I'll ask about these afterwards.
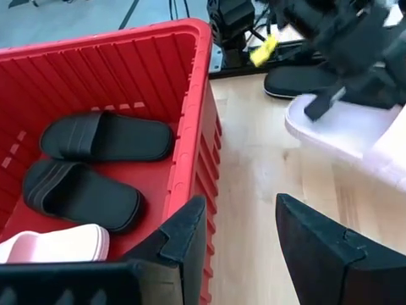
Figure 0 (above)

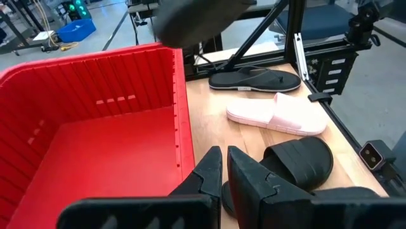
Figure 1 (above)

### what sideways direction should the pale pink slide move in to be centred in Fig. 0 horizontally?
right

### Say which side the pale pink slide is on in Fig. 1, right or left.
right

